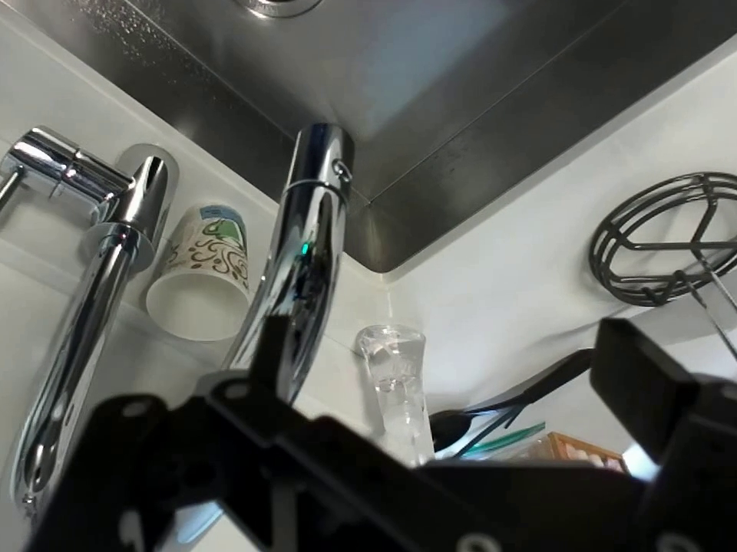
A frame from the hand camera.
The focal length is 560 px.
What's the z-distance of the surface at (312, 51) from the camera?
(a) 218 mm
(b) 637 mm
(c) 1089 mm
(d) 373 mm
(b)
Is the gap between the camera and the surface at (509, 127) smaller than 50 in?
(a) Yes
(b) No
(a)
